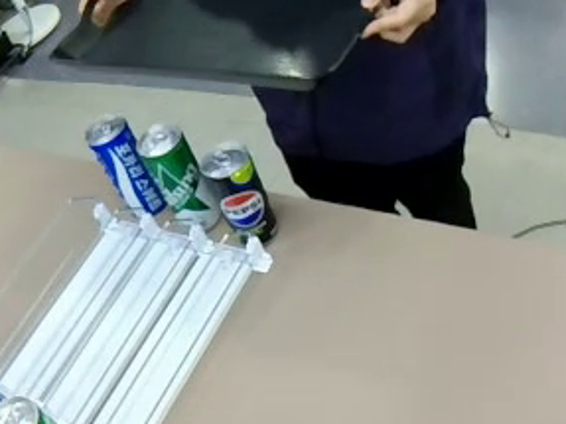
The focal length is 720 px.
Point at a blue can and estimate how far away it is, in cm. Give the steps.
Location: (109, 135)
Edge pixels: (98, 119), (157, 213)
Size in the image = √((157 − 98)² + (213 − 119)²) = 111 px
True size ≈ 13.4 cm
Distance = focal length × true size / size in the image = 720 × 13.4 / 111 = 86.9 cm
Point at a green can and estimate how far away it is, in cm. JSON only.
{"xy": [166, 154], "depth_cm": 74.0}
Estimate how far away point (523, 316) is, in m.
0.62
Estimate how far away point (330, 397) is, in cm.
63.8
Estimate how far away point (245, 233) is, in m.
0.76
